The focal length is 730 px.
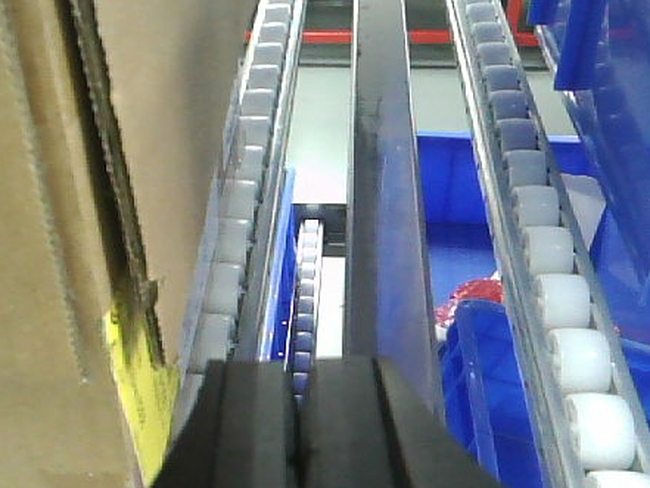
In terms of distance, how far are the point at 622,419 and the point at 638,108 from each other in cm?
16.0

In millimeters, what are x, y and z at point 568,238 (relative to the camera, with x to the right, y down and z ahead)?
(127, -3, 390)

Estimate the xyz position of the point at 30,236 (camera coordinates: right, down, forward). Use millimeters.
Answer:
(-74, -2, 180)

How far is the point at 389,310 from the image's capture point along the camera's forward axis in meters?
0.310

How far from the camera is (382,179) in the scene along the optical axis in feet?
1.283

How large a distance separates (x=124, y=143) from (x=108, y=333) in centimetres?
5.6

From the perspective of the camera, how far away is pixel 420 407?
97mm

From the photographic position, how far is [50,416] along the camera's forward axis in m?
0.217

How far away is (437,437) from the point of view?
0.090 meters

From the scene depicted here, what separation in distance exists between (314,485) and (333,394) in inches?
0.74

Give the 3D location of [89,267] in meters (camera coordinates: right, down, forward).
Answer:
(-0.062, 0.006, 0.190)

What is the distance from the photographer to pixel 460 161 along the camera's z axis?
1019mm

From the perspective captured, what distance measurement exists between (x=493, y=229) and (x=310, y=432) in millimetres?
341

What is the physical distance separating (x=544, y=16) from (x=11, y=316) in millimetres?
493

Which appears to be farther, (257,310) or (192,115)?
(257,310)

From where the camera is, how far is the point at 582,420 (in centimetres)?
30.5

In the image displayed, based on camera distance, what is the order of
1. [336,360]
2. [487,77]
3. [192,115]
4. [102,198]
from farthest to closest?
[487,77], [192,115], [102,198], [336,360]

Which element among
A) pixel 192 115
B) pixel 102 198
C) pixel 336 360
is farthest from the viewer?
pixel 192 115

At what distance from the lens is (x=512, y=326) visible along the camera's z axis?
0.370m

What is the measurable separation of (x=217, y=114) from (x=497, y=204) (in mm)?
172

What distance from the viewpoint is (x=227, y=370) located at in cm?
10.6

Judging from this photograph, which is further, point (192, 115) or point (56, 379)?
point (192, 115)

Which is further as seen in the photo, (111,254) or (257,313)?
(257,313)
